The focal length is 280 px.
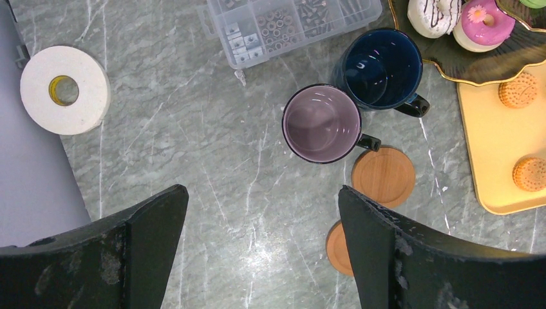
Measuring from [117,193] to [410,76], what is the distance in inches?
16.67

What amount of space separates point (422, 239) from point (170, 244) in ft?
0.334

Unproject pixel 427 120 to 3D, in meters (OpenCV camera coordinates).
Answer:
(0.221, -0.051, 0.394)

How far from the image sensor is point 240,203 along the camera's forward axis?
40.5 centimetres

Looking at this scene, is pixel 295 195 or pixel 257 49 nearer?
pixel 257 49

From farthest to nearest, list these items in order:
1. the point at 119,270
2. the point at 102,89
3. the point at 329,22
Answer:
the point at 102,89
the point at 329,22
the point at 119,270

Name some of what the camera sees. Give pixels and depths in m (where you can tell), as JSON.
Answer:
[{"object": "mauve mug", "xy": [320, 123], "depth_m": 0.389}, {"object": "clear compartment box", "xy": [290, 26]}, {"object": "white tape roll", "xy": [64, 90], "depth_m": 0.388}]

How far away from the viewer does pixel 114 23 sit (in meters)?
0.382

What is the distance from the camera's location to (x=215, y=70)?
388mm

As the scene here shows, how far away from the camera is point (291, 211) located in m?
0.406

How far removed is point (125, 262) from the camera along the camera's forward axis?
0.087 metres

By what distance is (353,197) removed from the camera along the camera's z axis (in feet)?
0.403

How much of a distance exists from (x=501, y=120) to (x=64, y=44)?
24.65 inches

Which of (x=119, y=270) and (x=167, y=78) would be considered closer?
(x=119, y=270)

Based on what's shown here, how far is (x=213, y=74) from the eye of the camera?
0.389m

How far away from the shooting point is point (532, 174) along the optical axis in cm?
38.9

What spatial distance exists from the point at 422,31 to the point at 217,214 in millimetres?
369

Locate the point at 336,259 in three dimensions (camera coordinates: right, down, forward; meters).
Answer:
(0.094, 0.151, 0.407)
